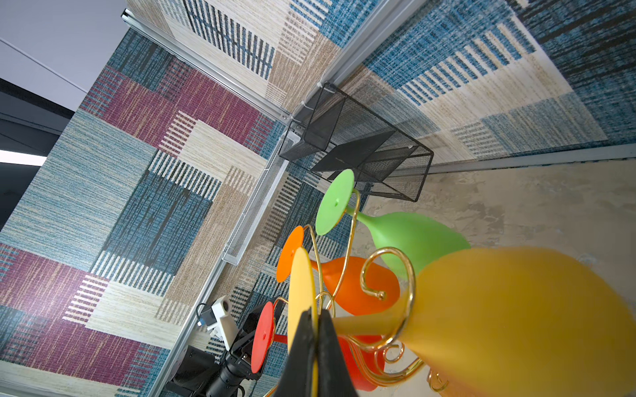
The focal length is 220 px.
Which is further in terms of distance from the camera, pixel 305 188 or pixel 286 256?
pixel 305 188

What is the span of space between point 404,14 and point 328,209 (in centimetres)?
22.1

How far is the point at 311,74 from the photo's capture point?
541 mm

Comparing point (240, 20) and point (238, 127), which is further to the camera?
point (238, 127)

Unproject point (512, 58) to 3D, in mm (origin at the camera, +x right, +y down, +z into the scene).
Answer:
(276, -179, 310)

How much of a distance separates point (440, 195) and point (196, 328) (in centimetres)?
85.8

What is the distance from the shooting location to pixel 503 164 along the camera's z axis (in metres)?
0.471

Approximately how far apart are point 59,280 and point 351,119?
94.3 centimetres

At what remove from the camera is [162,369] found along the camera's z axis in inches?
28.33

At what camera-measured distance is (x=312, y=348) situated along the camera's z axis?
7.2 cm

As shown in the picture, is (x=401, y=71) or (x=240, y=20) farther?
(x=240, y=20)

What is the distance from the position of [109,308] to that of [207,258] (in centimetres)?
29.8

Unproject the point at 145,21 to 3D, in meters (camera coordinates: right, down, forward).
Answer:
(-0.500, -0.486, 0.661)

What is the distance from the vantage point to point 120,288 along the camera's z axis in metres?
0.687

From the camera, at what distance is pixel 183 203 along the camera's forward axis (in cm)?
73.7

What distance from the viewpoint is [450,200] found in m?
0.532

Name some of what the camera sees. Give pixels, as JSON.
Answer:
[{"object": "yellow wine glass", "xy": [516, 326]}]

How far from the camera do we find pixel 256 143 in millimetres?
811
